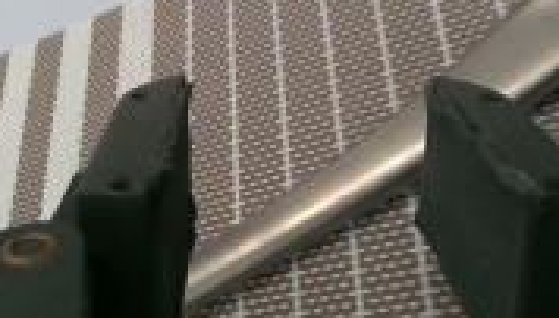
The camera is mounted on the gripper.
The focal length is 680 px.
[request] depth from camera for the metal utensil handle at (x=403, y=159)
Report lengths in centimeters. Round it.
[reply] The camera is 13 centimeters from the metal utensil handle at (x=403, y=159).
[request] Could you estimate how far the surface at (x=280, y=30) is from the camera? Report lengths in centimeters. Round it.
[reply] About 17 centimeters.
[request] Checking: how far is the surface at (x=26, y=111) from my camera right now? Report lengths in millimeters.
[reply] Depth: 199 millimeters.
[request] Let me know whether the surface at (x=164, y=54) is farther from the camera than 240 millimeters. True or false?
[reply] False
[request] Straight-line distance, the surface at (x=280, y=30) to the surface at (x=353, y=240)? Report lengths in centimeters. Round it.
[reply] It comes to 6 centimeters.
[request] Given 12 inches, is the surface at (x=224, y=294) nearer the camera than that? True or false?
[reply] True
